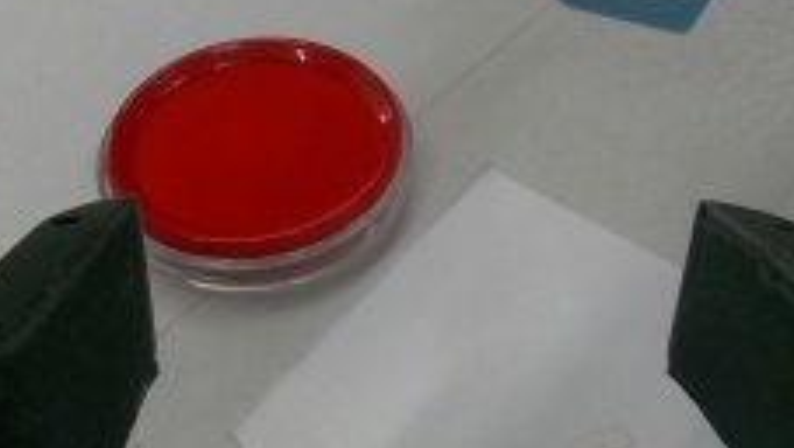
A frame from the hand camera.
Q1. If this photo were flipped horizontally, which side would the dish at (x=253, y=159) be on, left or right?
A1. Right

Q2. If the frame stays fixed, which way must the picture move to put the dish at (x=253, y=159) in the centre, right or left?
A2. Right

